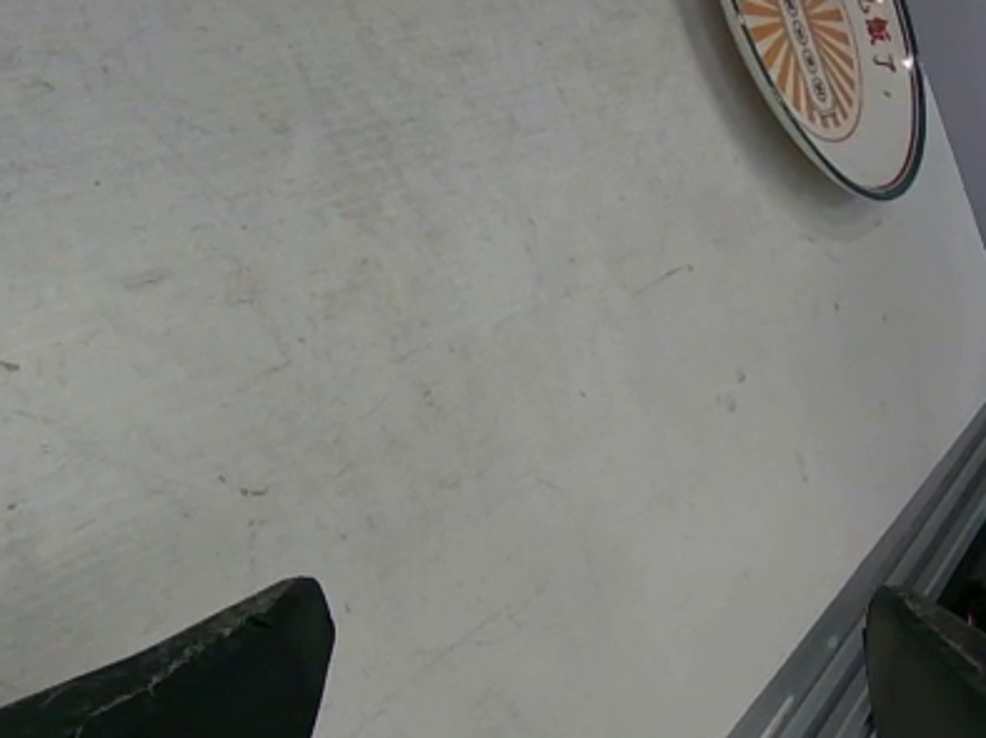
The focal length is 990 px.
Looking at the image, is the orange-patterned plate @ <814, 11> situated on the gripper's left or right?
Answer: right
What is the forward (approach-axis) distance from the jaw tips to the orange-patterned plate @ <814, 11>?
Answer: about 0.424 m
